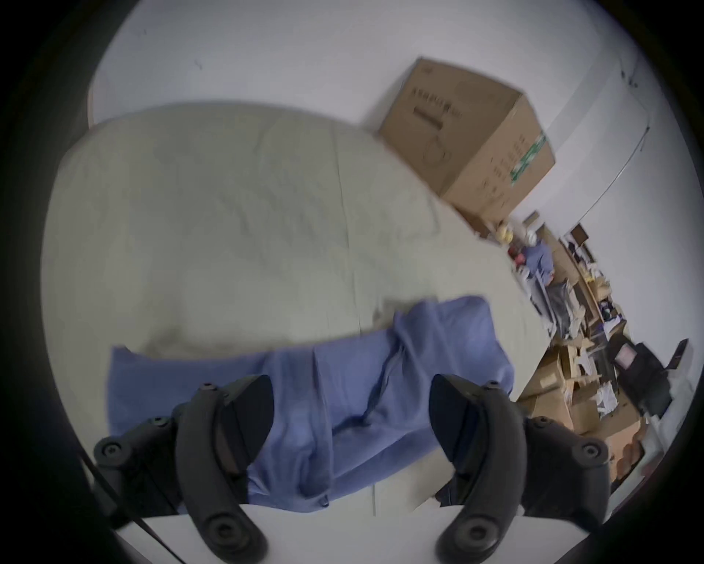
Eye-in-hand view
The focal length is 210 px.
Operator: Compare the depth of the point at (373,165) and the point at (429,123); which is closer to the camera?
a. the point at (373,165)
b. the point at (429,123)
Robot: a
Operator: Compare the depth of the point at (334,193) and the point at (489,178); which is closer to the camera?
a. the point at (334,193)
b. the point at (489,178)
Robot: a
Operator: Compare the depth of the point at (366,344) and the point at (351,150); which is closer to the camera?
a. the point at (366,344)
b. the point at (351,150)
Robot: a
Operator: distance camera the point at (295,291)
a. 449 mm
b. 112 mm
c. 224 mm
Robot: c
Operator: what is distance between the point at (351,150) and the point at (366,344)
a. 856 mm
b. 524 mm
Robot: b
